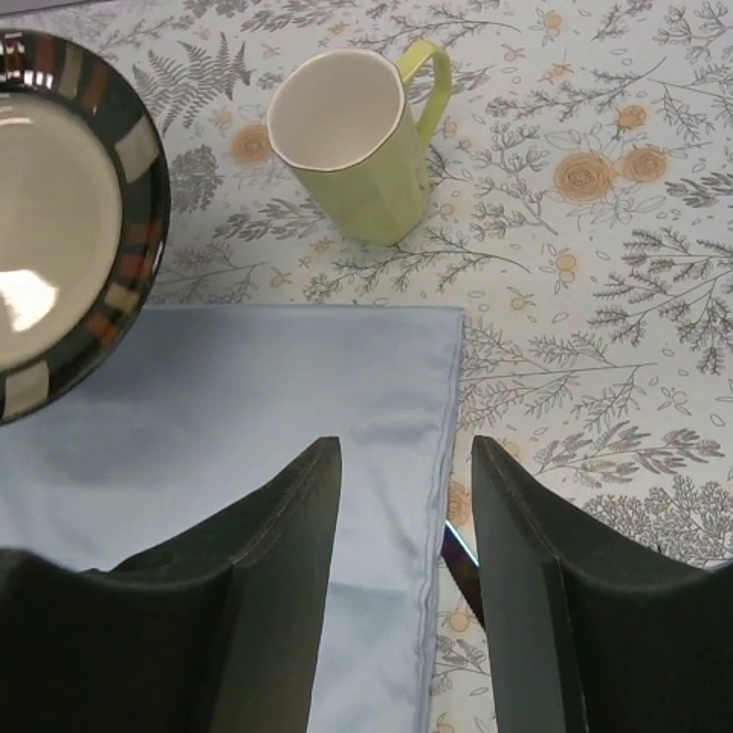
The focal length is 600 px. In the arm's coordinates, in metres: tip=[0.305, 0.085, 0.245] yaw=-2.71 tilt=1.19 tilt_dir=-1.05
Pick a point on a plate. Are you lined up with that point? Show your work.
Plate: at (45, 167)
Spot straight below the gripper: (495, 518)
Gap right in the image ≈ -0.227 m
Gap up in the image ≈ 0.181 m
Image right, in the arm's axes = (cos(yaw), sin(yaw)) = (cos(-2.71), sin(-2.71)) = (-0.908, -0.418)
Image up, in the arm's axes = (-sin(yaw), cos(yaw)) = (0.418, -0.908)
Move = gap right × image right + gap up × image up = -0.227 × (-0.908, -0.418) + 0.181 × (0.418, -0.908) = (0.282, -0.069) m
Target = tip + move = (0.305, 0.085) + (0.282, -0.069) = (0.587, 0.016) m
Length of the move = √(0.282² + (-0.069)²) = 0.290 m
Lined up (within 0.02 m)? 0.290 ≥ 0.02, so no
